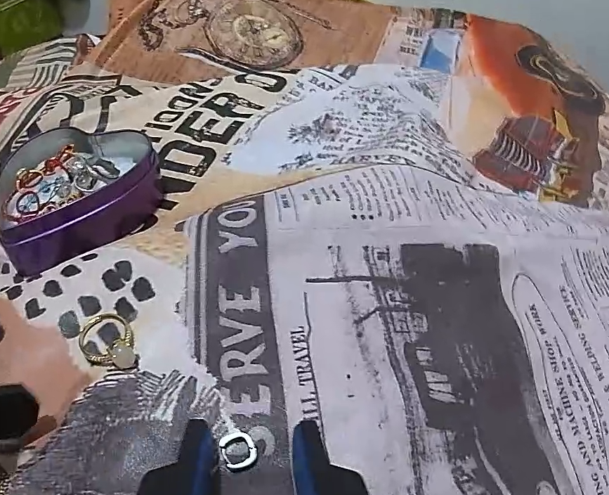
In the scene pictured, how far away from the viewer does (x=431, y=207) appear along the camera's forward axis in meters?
0.208

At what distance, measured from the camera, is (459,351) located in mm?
159

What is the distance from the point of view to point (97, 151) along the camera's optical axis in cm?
23.9

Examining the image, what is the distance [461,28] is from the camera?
621 millimetres

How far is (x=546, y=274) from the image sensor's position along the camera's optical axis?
0.206m

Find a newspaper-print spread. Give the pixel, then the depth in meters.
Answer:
(435, 286), 0.179 meters

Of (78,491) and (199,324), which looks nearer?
(78,491)

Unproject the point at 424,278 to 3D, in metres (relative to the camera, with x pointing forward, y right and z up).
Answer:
(0.181, 0.051, -0.012)

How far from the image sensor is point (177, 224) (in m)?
0.179

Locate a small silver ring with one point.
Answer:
(237, 449)

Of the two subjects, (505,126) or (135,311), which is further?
(505,126)

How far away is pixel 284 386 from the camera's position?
131mm

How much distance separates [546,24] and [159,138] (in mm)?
1324

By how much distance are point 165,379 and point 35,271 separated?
0.125m

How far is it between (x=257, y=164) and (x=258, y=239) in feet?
0.338

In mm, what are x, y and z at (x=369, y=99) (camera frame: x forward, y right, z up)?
(332, 54, 119)

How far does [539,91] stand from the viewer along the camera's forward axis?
0.480 metres

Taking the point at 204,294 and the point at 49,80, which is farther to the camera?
the point at 49,80

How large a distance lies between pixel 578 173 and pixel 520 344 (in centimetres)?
29.4
